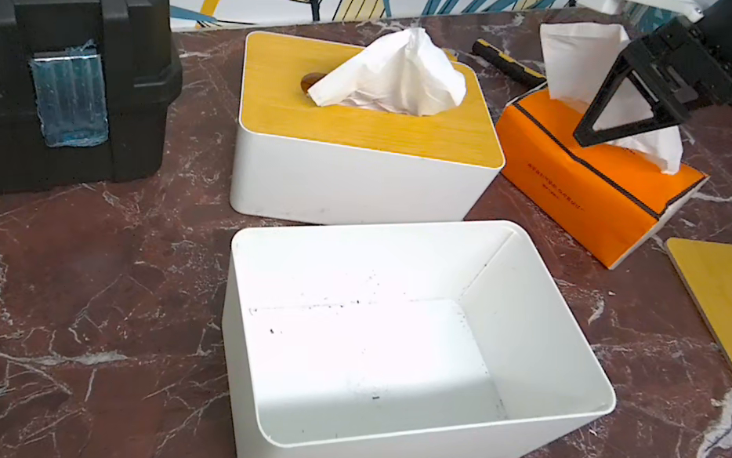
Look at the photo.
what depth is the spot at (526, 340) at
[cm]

Approx. 41.9 centimetres

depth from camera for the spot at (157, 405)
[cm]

Approx. 33.9 centimetres

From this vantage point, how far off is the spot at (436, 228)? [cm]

Approx. 39.8 centimetres

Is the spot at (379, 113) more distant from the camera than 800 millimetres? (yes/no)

No

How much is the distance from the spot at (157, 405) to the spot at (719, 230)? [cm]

Approx. 58.3 centimetres

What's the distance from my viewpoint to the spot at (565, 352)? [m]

Approx. 0.391 metres

